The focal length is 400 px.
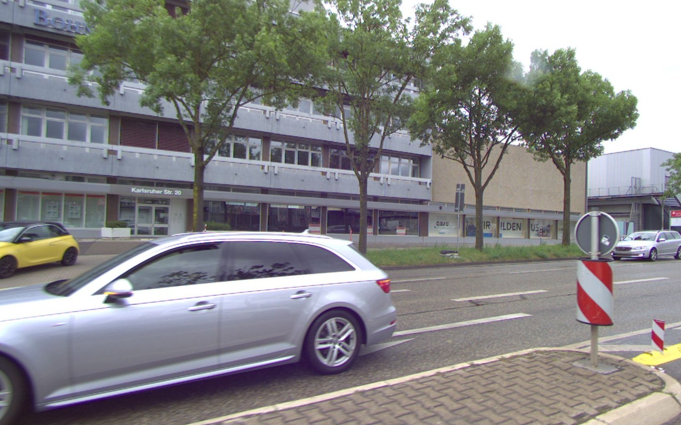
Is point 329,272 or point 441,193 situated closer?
point 329,272

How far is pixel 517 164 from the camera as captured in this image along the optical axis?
43867 mm

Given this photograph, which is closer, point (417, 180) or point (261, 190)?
point (261, 190)

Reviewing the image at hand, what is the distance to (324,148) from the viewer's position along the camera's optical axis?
3292 centimetres

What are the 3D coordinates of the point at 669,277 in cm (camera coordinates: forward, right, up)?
(1171, 967, -183)

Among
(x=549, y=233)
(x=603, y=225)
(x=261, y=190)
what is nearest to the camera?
(x=261, y=190)

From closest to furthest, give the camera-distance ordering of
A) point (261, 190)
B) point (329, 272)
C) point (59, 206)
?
point (329, 272) → point (59, 206) → point (261, 190)

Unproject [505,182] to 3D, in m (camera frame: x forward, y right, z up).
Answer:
(42.91, 17.69, 3.06)

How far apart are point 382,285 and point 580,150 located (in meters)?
25.2

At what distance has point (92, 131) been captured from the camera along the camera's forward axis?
1179 inches

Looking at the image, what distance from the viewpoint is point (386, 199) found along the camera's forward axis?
110 feet

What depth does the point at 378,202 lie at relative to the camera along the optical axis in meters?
33.0

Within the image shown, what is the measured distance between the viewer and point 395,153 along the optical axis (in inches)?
1488

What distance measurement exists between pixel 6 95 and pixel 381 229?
31.4 m

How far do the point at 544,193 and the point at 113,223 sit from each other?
141ft

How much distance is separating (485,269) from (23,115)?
1061 inches

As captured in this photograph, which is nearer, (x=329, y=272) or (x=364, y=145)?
(x=329, y=272)

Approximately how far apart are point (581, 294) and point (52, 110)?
31.0 m

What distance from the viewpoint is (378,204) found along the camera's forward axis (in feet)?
108

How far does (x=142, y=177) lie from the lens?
26626 mm

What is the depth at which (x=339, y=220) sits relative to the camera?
166ft

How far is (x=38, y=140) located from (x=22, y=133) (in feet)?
4.77

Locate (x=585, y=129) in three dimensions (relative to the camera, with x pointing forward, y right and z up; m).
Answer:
(23.91, 14.60, 4.75)
